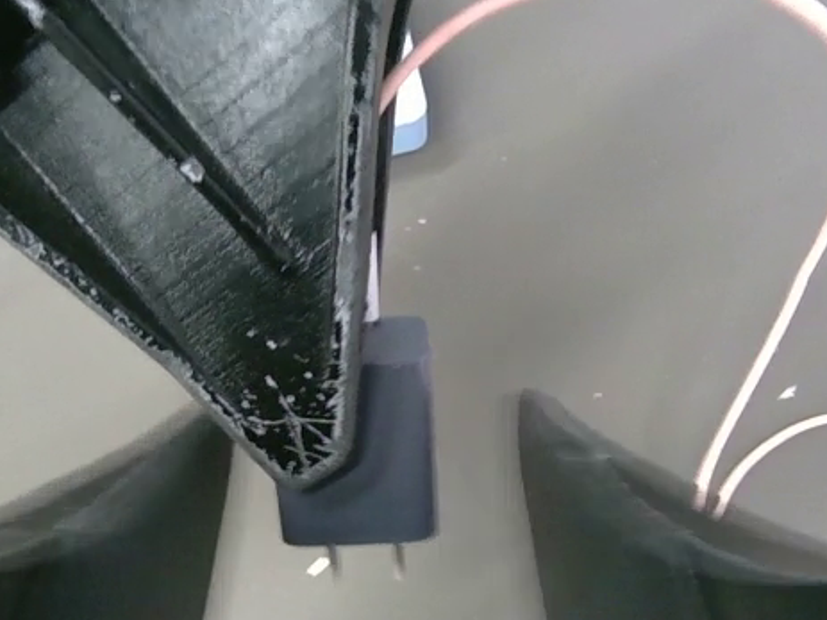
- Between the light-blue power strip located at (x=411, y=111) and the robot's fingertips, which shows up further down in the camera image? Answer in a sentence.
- In the camera image, the robot's fingertips appear further down.
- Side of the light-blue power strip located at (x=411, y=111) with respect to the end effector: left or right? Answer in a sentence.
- The light-blue power strip located at (x=411, y=111) is positioned to the gripper's right.
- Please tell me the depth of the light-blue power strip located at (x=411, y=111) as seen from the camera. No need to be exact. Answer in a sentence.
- As far as I can tell, the light-blue power strip located at (x=411, y=111) is 282 mm from the camera.
